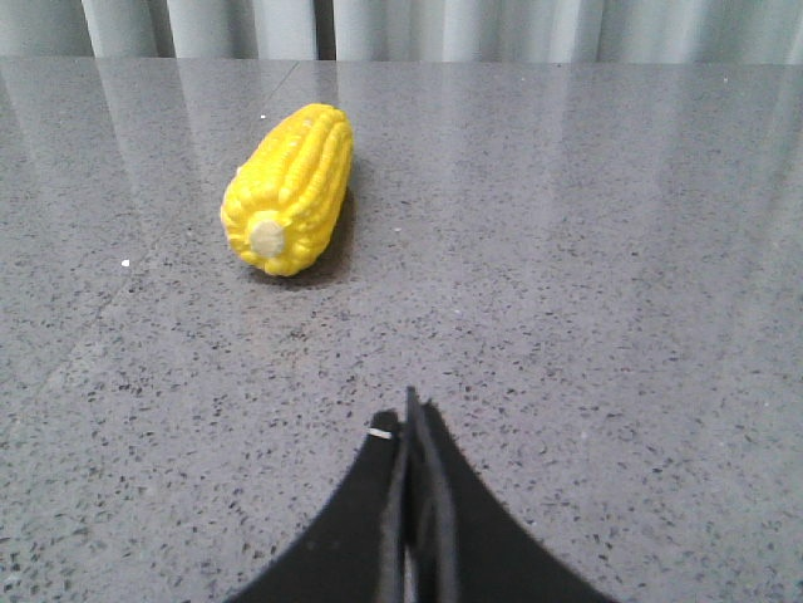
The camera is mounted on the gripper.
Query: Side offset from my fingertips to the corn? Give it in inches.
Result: Left by 2 inches
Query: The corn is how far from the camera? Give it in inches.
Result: Roughly 10 inches
